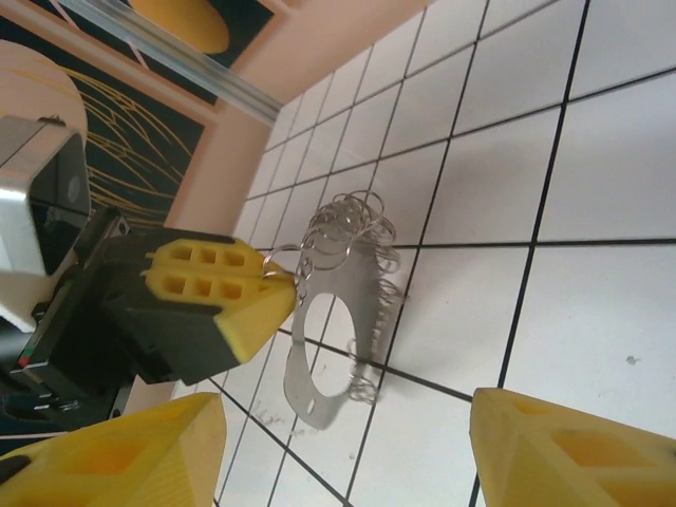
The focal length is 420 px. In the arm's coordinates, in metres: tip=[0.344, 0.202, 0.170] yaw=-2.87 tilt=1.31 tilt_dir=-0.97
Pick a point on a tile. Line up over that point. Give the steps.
Tile: at (489, 194)
Going straight down, the gripper lands at: (649, 495)
Offset right in the picture ≈ -0.017 m
Offset up in the picture ≈ 0.191 m
Picture right, in the arm's axes = (cos(yaw), sin(yaw)) = (cos(-2.87), sin(-2.87)) = (-0.963, -0.268)
Picture up, in the arm's axes = (-sin(yaw), cos(yaw)) = (0.268, -0.963)
Move = offset right * picture right + offset up * picture up = -0.017 * (-0.963, -0.268) + 0.191 * (0.268, -0.963) = (0.068, -0.179) m
New position = tip + move = (0.344, 0.202) + (0.068, -0.179) = (0.412, 0.023) m
Distance to move = sqrt(0.068^2 + (-0.179)^2) = 0.191 m
Lined up to begin with (within 0.02 m)? 0.191 >= 0.02, so no
